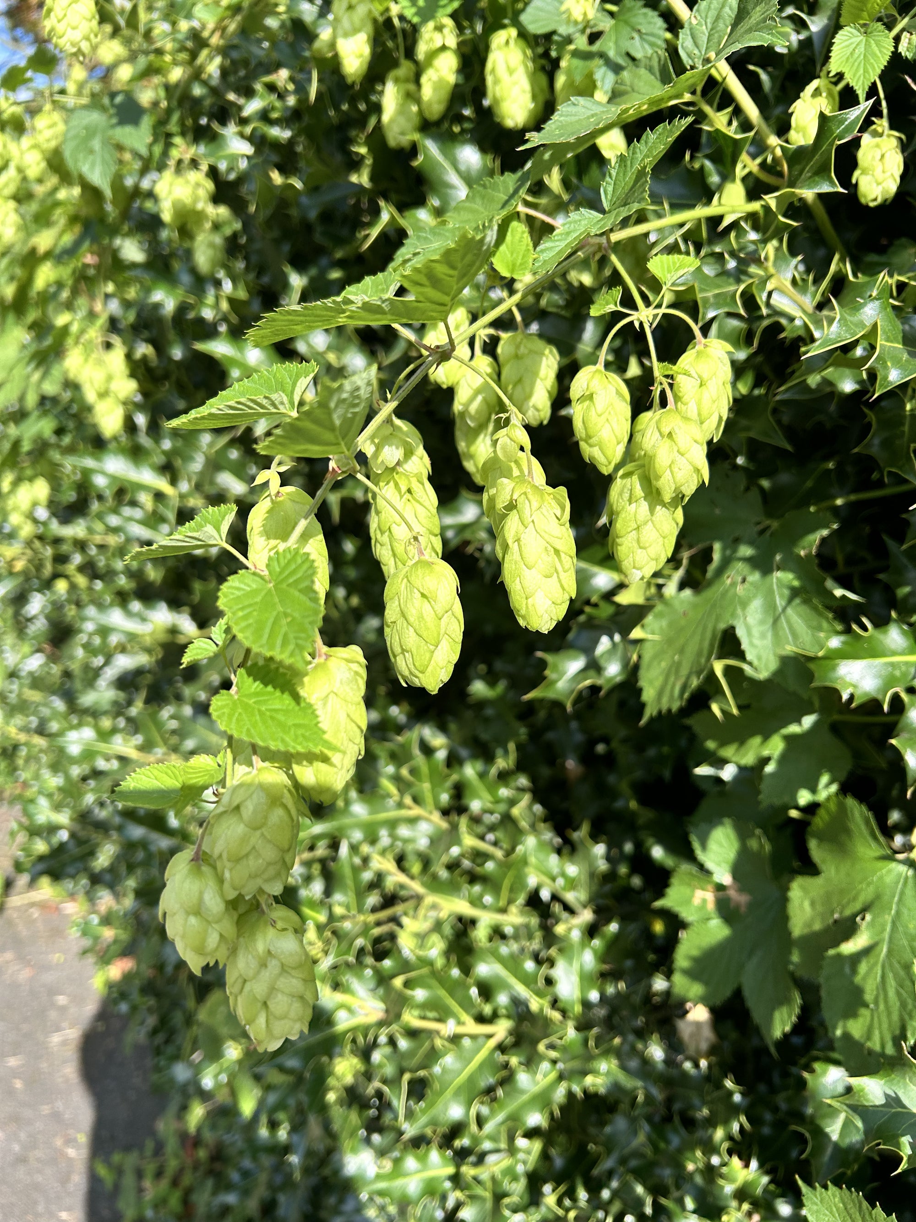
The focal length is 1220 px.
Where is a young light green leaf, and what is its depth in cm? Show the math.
Location: (253, 398)
Opposite edges: (170, 428), (317, 370)
Size in pixels = √((317 − 170)² + (428 − 370)²) = 158 px
Actual size ≈ 4.1 cm
Depth = focal length × actual size ÷ size in pixels = 1220 × 4.1 ÷ 158 = 31.7 cm
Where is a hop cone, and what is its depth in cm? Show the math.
Location: (335, 720)
Opposite edges: (324, 802), (345, 645)
Size in pixels = √((345 − 324)² + (802 − 645)²) = 158 px
Actual size ≈ 4.1 cm
Depth = focal length × actual size ÷ size in pixels = 1220 × 4.1 ÷ 158 = 31.7 cm
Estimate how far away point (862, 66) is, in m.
0.378
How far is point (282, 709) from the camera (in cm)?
29.1
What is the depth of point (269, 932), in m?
0.312
